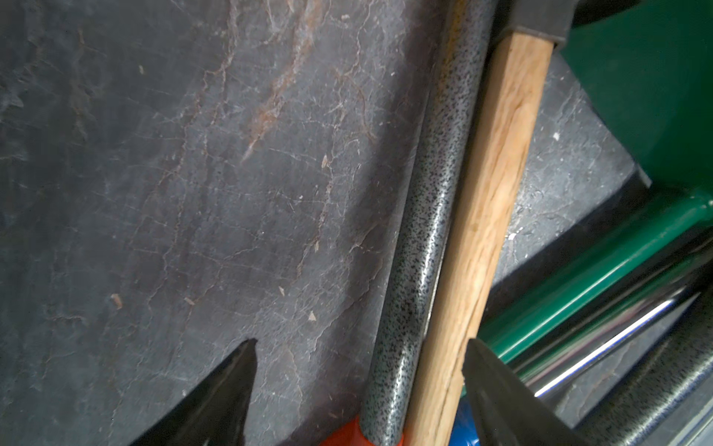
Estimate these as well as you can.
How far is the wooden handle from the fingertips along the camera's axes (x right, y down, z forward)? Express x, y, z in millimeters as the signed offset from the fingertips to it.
79, -124, 24
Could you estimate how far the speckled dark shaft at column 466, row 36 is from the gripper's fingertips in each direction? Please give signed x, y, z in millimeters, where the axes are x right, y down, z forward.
51, -131, 22
